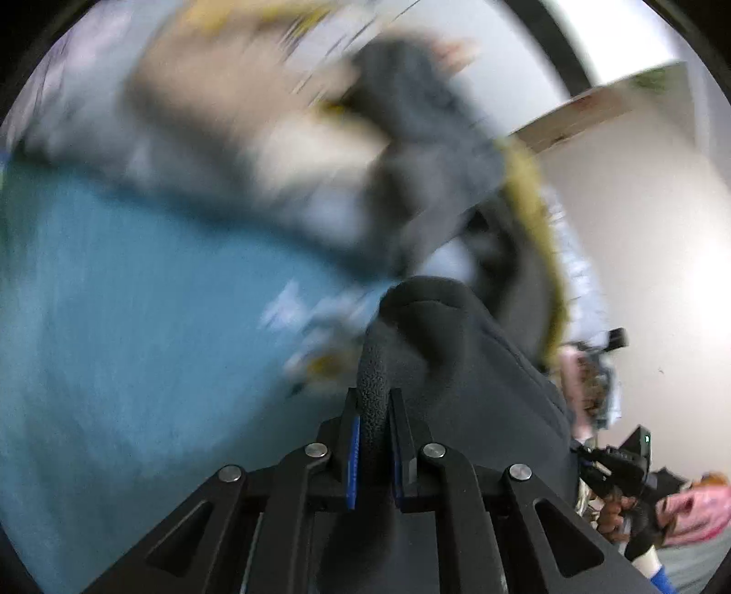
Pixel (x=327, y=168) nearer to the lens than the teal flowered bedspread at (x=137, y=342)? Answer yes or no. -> No.
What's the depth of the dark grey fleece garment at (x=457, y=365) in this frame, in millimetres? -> Close to 148 mm.
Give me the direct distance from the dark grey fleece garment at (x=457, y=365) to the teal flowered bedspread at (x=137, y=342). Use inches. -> 6.8 in
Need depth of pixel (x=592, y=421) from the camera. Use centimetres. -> Roughly 45.5 cm.
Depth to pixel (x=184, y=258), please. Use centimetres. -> Maybe 13.5 cm.
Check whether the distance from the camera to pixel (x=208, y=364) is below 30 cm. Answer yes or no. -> Yes.
